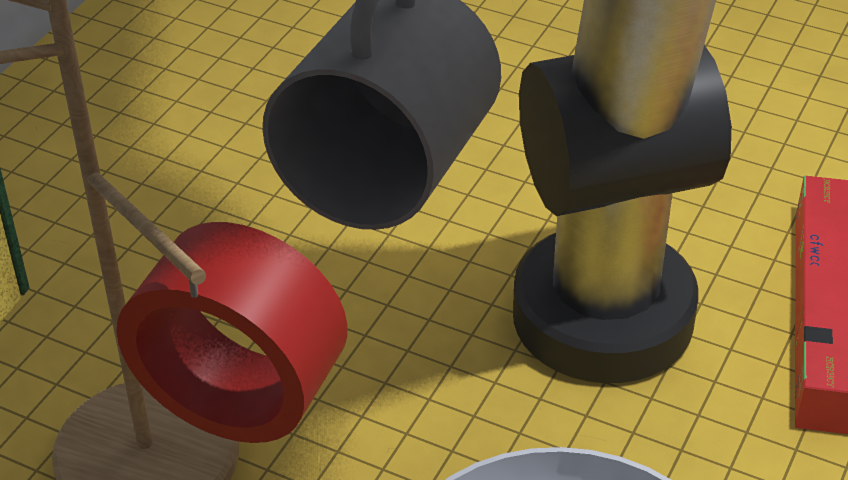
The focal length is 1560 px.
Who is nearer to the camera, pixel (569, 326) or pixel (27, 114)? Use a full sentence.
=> When pixel (569, 326) and pixel (27, 114) are compared by distance to the camera, the closer is pixel (569, 326).
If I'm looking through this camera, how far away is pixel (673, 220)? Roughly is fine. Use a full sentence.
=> The estimated depth of pixel (673, 220) from the camera is 1.08 m.
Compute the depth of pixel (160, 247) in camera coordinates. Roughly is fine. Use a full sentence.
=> The distance between the lens and pixel (160, 247) is 0.70 m.
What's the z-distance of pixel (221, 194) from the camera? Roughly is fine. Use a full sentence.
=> The camera is separated from pixel (221, 194) by 1.10 m.
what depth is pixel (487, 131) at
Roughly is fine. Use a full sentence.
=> Seen from the camera, pixel (487, 131) lies at a depth of 1.15 m.
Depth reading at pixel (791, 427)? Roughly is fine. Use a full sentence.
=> From where the picture was taken, pixel (791, 427) is about 0.94 m away.
